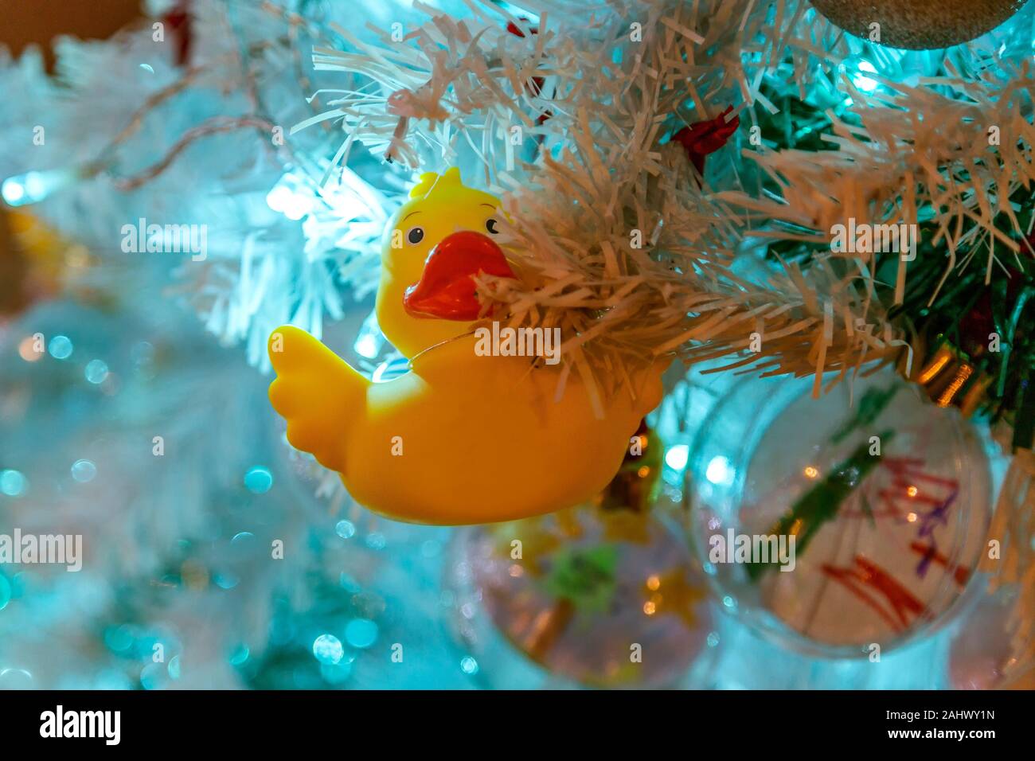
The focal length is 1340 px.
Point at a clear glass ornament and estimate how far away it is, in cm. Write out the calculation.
Pixel: (837, 512)
Edge pixels: (689, 468), (980, 551)
Apparent span = sqrt((980 - 689)**2 + (551 - 468)**2) = 303 px
Physical span ~ 7.0 cm
Distance = focal length * physical span / apparent span = 1340 * 7.0 / 303 = 31.0 cm
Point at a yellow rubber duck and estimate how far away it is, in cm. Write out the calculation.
Pixel: (449, 389)
Edge pixels: (378, 315), (573, 505)
Apparent span = sqrt((573 - 378)**2 + (505 - 315)**2) = 272 px
Physical span ~ 5.8 cm
Distance = focal length * physical span / apparent span = 1340 * 5.8 / 272 = 28.6 cm
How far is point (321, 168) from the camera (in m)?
0.342
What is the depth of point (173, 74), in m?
0.361
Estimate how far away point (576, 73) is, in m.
0.275
